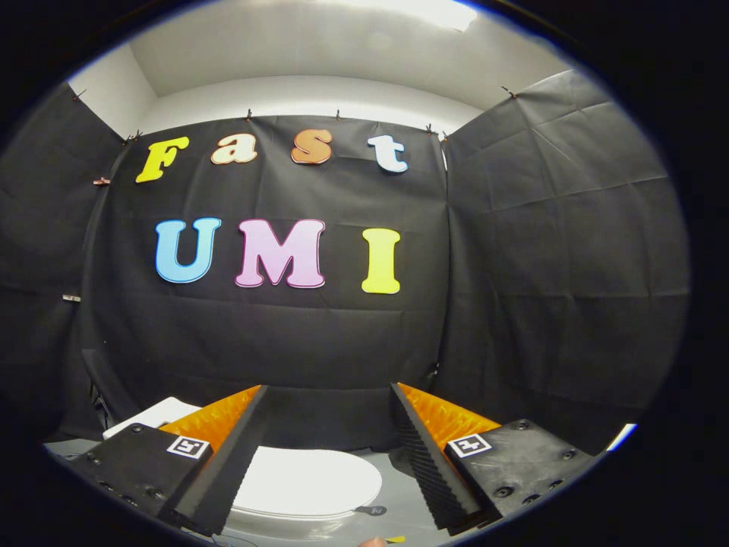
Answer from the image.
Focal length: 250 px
| range the point at 168,141 to the black cloth wall @ 296,343 | 56.4 in |
| range the point at 382,114 to the point at 525,327 | 58.1 in |
| range the point at 370,279 to the point at 501,282 | 22.3 in |
| range the point at 356,296 to the point at 266,187 | 26.4 in |
